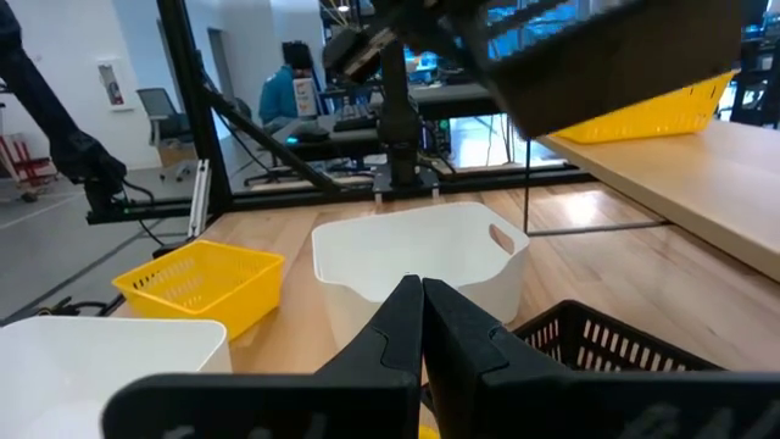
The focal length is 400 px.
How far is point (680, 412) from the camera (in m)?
0.036
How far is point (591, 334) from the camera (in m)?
0.302
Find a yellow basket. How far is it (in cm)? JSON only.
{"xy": [212, 281], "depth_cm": 49.9}
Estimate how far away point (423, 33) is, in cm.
28.4
